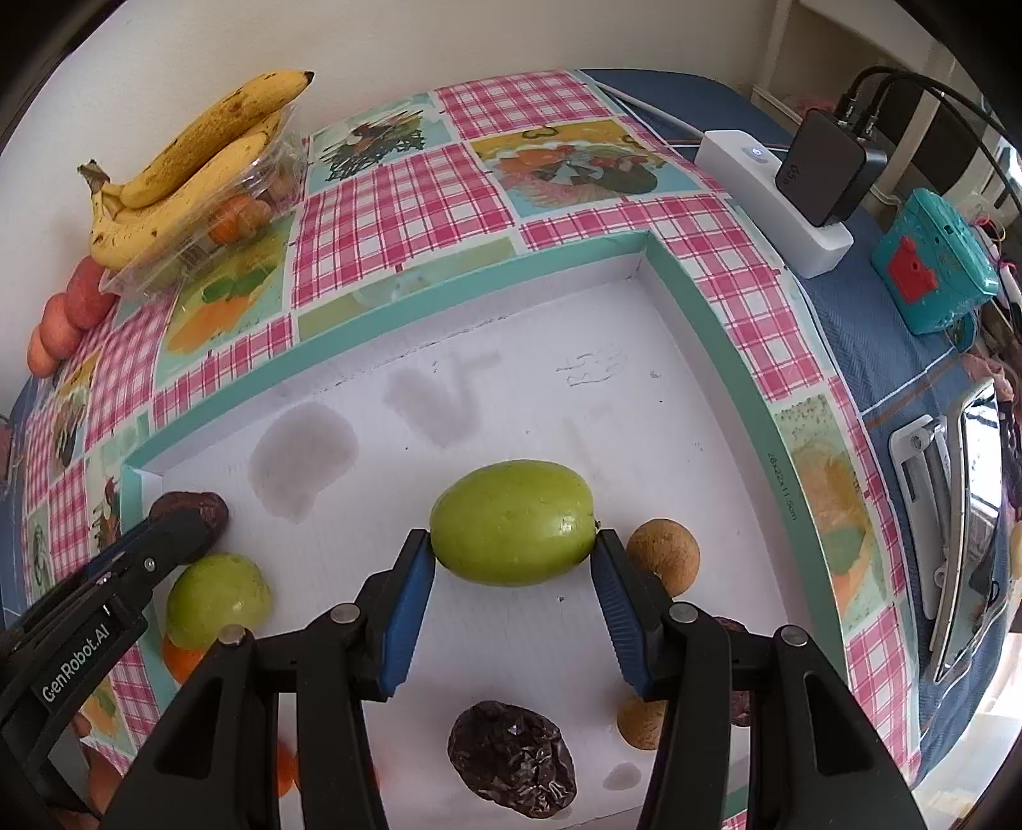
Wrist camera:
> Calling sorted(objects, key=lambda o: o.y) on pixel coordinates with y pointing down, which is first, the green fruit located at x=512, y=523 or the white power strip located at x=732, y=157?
The white power strip
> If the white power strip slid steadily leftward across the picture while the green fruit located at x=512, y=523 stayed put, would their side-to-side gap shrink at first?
Yes
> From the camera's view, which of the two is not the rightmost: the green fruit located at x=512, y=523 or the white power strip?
The green fruit
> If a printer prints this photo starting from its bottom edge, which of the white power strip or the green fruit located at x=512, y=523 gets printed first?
The green fruit
